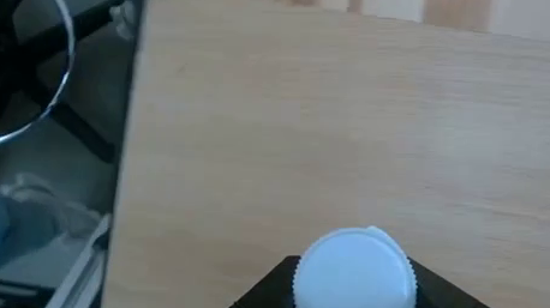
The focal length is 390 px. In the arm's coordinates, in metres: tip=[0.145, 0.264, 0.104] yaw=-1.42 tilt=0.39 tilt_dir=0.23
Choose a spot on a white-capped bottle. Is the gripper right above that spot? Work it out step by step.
White-capped bottle: pixel (354, 287)
Spot straight below the gripper: (342, 273)
Gap right in the image ~ 0.001 m
Gap up in the image ~ 0.001 m
Image right, in the arm's axes = (cos(yaw), sin(yaw)) = (cos(-1.42), sin(-1.42)) = (0.150, -0.989)
Image up, in the arm's axes = (-sin(yaw), cos(yaw)) = (0.989, 0.150)
Move = gap right * image right + gap up * image up = 0.001 * (0.150, -0.989) + 0.001 * (0.989, 0.150) = (0.001, -0.001) m
Target = tip + move = (0.145, 0.264) + (0.001, -0.001) = (0.146, 0.263) m
Length of the move = sqrt(0.001**2 + (-0.001)**2) = 0.001 m
Lined up (within 0.02 m)? 0.001 < 0.02, so yes
